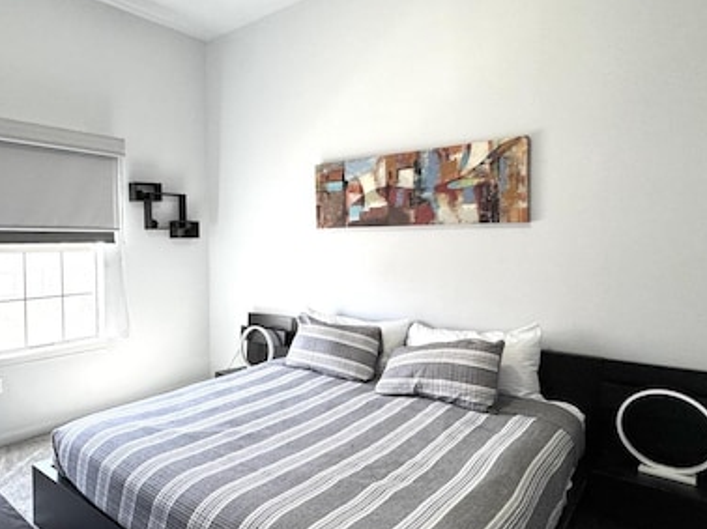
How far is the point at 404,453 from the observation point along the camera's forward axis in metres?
1.93

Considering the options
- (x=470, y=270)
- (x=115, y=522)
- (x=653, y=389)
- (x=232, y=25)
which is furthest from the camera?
(x=232, y=25)

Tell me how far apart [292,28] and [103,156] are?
1655 mm

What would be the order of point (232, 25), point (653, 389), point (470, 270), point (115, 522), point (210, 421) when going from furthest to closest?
point (232, 25) → point (470, 270) → point (653, 389) → point (210, 421) → point (115, 522)

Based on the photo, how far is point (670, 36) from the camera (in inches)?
98.3

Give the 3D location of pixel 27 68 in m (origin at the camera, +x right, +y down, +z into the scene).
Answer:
(-2.04, -1.23, 2.72)

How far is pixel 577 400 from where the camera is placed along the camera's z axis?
2678 mm

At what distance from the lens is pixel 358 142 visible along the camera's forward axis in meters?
3.34

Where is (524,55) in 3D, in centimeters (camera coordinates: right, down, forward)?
(87, -112, 281)

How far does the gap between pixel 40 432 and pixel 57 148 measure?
72.9 inches

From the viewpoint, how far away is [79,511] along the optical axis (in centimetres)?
173

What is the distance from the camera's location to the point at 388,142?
3233mm

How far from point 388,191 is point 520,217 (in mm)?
790

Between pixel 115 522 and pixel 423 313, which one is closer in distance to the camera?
pixel 115 522

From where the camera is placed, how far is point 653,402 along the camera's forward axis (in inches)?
101

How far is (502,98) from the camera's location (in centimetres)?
287

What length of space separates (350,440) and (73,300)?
2392mm

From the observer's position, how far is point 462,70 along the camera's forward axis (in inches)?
117

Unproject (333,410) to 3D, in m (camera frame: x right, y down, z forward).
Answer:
(-0.12, 0.68, 2.33)

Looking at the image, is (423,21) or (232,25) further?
(232,25)

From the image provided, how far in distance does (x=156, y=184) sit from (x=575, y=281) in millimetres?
2786

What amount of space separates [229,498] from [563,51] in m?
2.61

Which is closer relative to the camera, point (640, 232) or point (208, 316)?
point (640, 232)
